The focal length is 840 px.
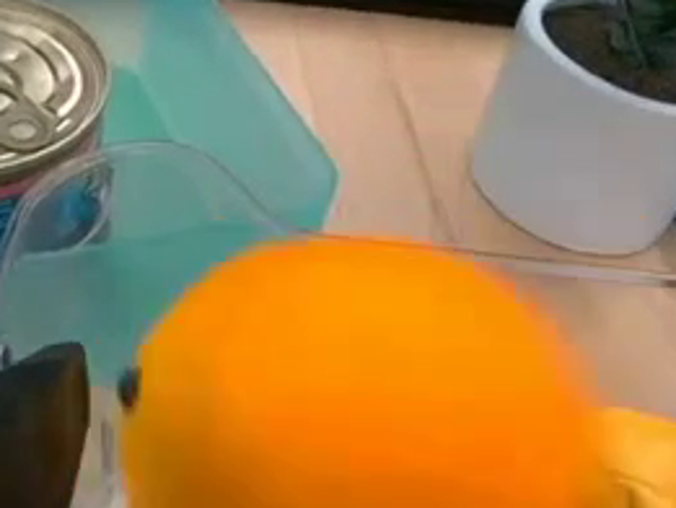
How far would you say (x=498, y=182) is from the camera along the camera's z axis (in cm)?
35.2

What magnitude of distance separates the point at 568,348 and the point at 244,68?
15.1 cm

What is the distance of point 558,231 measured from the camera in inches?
13.58

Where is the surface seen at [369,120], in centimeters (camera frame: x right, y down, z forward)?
(1.4, -6.1, 38.4)

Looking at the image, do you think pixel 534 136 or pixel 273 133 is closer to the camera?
pixel 273 133

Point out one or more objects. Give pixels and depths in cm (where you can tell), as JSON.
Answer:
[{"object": "teal tray", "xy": [234, 104], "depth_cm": 29.4}, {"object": "plant pot", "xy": [607, 154], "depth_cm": 31.2}, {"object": "orange", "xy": [361, 449]}]

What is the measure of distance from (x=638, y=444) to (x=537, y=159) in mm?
140

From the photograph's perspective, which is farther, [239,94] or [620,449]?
[239,94]

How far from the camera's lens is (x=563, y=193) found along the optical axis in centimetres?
33.1

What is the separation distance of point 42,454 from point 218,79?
8.92 inches

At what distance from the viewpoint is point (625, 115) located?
0.300 metres

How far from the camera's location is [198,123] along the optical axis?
1.061 ft

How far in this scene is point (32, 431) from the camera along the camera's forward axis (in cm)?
8.9

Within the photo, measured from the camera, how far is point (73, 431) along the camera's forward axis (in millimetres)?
100

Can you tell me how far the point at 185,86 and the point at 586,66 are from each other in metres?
0.154

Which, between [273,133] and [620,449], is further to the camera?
[273,133]

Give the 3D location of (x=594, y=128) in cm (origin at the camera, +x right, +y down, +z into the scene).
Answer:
(9.3, -4.6, 30.8)

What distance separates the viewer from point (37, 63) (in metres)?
0.238
